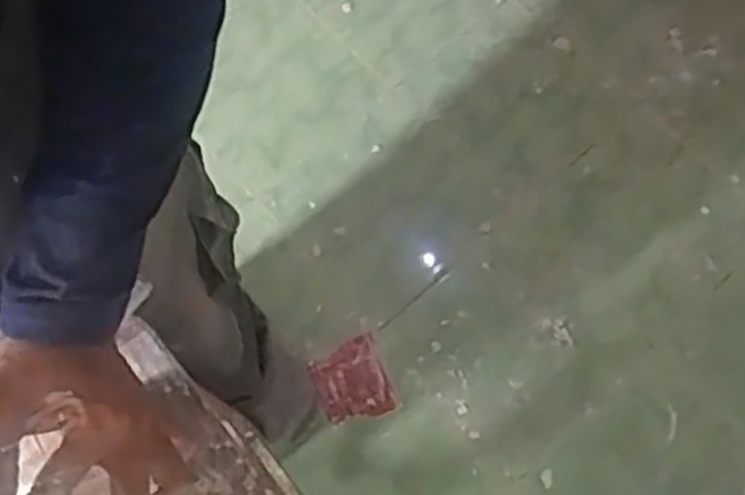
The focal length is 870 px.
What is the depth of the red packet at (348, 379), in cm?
128.0
